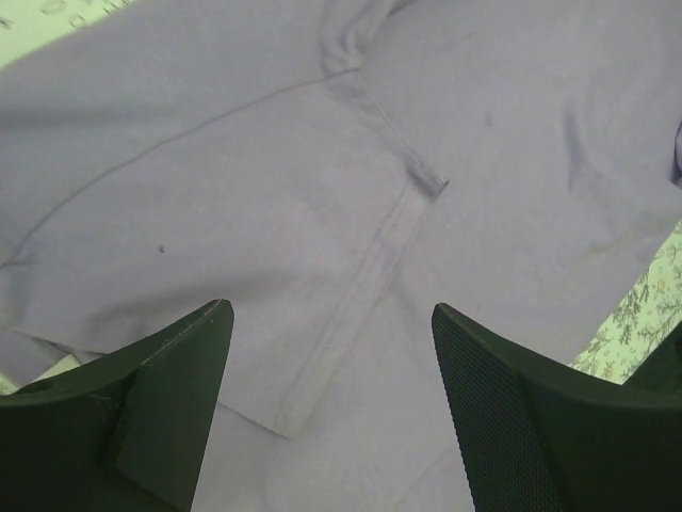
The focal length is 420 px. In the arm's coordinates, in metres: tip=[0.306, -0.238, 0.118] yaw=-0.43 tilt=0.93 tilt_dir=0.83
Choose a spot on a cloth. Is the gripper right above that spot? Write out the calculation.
Cloth: pixel (257, 178)
Spot straight below the gripper: (266, 289)
Gap right in the picture ≈ -0.006 m
Gap up in the picture ≈ 0.063 m
Picture right, in the arm's axes = (cos(yaw), sin(yaw)) = (cos(-0.43), sin(-0.43)) = (0.909, -0.417)
Picture up, in the arm's axes = (-sin(yaw), cos(yaw)) = (0.417, 0.909)
Move = gap right × picture right + gap up × picture up = -0.006 × (0.909, -0.417) + 0.063 × (0.417, 0.909) = (0.021, 0.060) m
New position = tip + move = (0.306, -0.238) + (0.021, 0.060) = (0.327, -0.178) m
Distance to move = √(0.021² + 0.060²) = 0.064 m
Lined up (within 0.02 m)? 0.064 ≥ 0.02, so no
